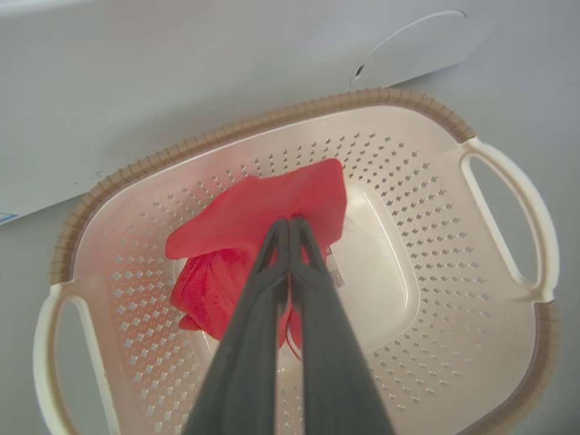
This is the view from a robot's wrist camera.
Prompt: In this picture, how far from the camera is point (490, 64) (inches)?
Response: About 15.5 inches from the camera.

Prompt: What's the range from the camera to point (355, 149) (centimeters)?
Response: It's about 27.4 centimeters away.

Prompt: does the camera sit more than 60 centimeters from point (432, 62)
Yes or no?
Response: no

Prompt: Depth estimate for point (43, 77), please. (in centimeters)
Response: The camera is 16.7 centimeters from point (43, 77).

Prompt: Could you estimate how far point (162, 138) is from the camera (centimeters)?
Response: Point (162, 138) sits about 27.7 centimeters away.

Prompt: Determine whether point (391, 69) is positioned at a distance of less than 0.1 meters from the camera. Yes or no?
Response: no

